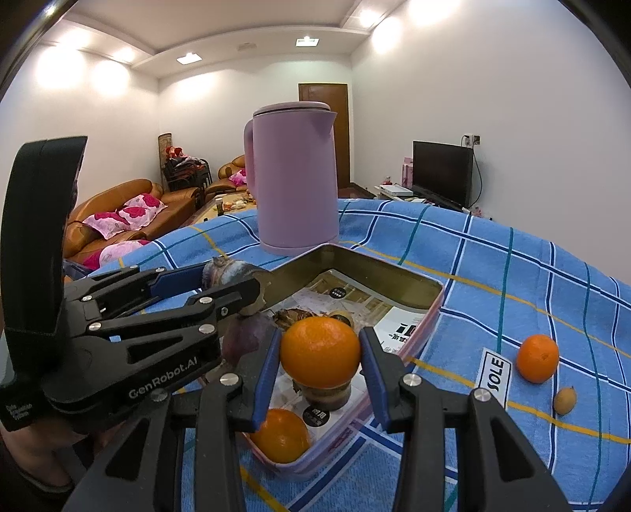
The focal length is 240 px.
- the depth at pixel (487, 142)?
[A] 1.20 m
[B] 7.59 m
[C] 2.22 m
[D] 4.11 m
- A
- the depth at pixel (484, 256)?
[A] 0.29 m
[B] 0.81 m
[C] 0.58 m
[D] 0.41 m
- A
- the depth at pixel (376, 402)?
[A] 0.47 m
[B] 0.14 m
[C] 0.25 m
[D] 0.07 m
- D
